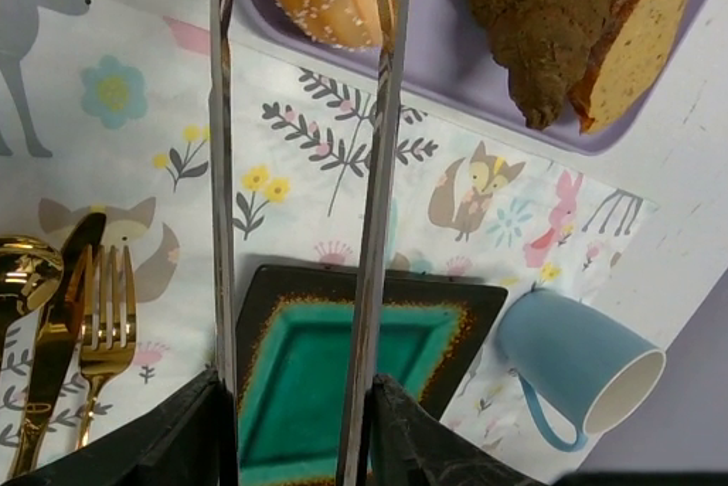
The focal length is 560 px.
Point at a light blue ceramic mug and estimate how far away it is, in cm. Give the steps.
Location: (592, 369)
Endpoints: (513, 304), (625, 417)
Apparent size = √((625 − 513)² + (417 − 304)²) = 159 px
Real size ≈ 12.3 cm
Depth = focal length × real size ÷ apparent size = 560 × 12.3 ÷ 159 = 43.3 cm
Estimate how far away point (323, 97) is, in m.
0.270
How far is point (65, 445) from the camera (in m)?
0.315
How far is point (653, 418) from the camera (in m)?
0.760
